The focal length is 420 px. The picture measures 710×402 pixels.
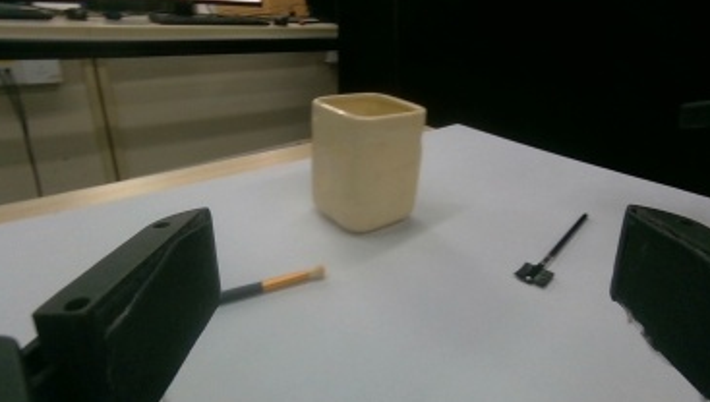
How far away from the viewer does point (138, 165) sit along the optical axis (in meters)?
1.503

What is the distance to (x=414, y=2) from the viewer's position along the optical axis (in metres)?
1.387

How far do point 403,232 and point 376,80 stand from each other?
1244 mm

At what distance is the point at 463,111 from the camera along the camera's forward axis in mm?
1301

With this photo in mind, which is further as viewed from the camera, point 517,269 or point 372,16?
point 372,16

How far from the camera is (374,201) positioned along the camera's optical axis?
1.208 ft

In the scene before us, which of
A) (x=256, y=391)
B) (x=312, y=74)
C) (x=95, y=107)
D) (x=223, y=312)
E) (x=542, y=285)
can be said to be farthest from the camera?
(x=312, y=74)

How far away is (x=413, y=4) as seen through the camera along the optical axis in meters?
1.395

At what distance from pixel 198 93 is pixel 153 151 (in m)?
0.263

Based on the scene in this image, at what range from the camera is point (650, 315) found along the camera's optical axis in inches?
3.08

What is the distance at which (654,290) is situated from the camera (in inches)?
3.03

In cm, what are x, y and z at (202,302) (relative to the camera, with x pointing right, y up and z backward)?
(-3.0, -2.0, -8.4)

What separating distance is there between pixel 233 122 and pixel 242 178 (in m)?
1.299

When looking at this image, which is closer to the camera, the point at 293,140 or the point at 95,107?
the point at 95,107

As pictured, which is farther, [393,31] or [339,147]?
[393,31]

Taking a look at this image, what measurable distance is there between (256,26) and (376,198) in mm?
1485

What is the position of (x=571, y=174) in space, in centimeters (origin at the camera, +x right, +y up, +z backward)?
(29.3, 3.5, -55.3)

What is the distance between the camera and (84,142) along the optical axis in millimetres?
1353

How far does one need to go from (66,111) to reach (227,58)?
21.91 inches

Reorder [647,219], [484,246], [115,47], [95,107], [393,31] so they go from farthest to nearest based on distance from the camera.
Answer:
[393,31] → [95,107] → [115,47] → [484,246] → [647,219]

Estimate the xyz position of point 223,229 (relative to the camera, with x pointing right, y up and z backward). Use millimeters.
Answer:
(-118, -25, -384)

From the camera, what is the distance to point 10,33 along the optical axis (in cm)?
111.6

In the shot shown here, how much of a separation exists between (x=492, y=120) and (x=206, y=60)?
1034mm
